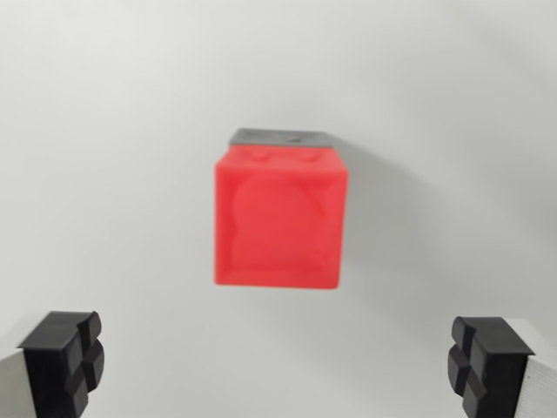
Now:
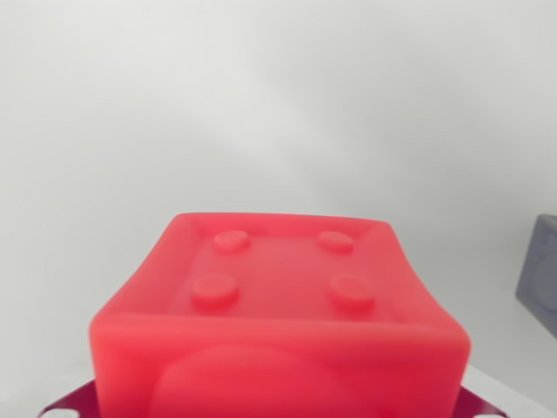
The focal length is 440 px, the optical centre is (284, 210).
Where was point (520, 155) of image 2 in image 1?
[207, 73]
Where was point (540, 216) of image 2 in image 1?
[238, 130]
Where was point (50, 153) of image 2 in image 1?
out of view
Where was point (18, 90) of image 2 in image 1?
out of view
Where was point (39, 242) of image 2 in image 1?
out of view
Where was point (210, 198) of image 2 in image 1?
out of view
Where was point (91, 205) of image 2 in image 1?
out of view
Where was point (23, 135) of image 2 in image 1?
out of view
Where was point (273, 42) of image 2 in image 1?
out of view
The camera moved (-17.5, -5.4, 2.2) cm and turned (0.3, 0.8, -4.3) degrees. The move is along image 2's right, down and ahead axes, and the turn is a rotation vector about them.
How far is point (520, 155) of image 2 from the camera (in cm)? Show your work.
Match in image 1: (207, 73)
Lens distortion: small
Corrected for the turn = (207, 73) rotated by (-0.3, -0.8, 4.3) degrees = (211, 70)
Disparity in x = 211 - 520 = -309 px
Pixels from centre = 211 - 284 = -73 px
Depth = (focal length · move right - pixels from centre · move ahead) / disparity = (440 · (-17.5) - (-73) · 2.2) / (-309) = (-7700 - (-160.6)) / (-309) = -7539.4 / (-309) = 24.4 cm
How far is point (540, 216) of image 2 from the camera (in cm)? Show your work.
Match in image 1: (238, 130)
Lens distortion: small
Corrected for the turn = (238, 130) rotated by (-0.3, -0.8, 4.3) degrees = (238, 129)
Disparity in x = 238 - 540 = -302 px
Pixels from centre = 238 - 284 = -46 px
Depth = (focal length · move right - pixels from centre · move ahead) / disparity = (440 · (-17.5) - (-46) · 2.2) / (-302) = (-7700 - (-101.2)) / (-302) = -7598.8 / (-302) = 25.2 cm
